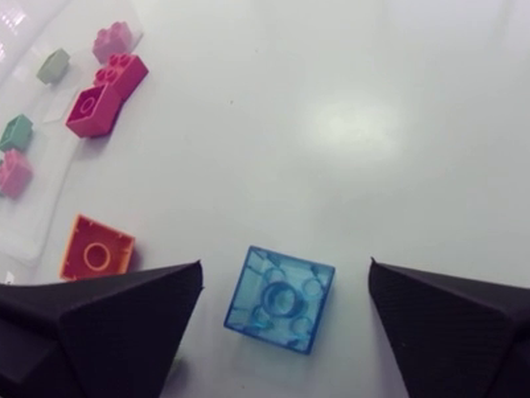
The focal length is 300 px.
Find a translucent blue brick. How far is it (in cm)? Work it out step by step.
Location: (280, 300)
Edges: (236, 283), (322, 312)
Size in pixels = √((322 - 236)² + (312 - 283)²) = 91 px
Actual size ≈ 3.1 cm
Distance from the camera = focal length · actual size / size in pixels = 300 · 3.1 / 91 = 10.2 cm
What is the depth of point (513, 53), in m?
0.150
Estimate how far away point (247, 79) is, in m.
0.175
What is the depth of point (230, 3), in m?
0.226
